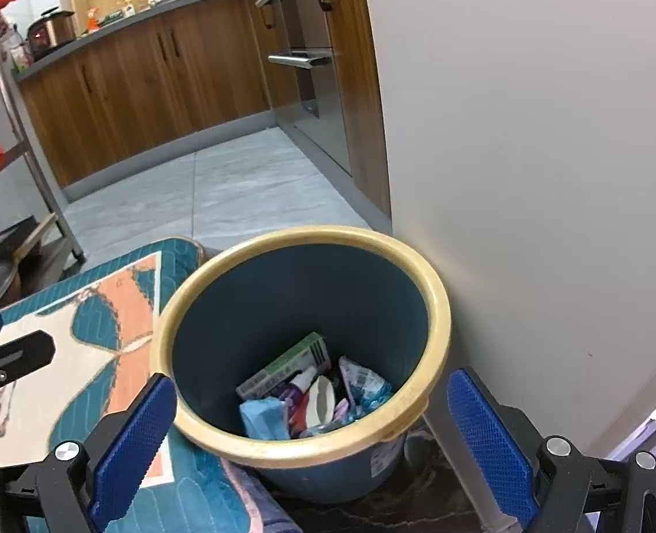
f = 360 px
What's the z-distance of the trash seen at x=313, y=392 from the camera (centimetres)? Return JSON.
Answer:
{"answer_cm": 40.6}
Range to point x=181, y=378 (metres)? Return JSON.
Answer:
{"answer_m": 0.280}
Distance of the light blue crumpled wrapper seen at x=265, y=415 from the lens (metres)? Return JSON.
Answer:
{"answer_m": 0.348}
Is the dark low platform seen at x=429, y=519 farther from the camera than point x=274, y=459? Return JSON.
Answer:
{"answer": true}
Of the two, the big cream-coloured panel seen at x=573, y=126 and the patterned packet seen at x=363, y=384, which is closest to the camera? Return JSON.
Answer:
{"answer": "big cream-coloured panel"}
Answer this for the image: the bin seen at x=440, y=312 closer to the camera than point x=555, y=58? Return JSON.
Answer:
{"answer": false}
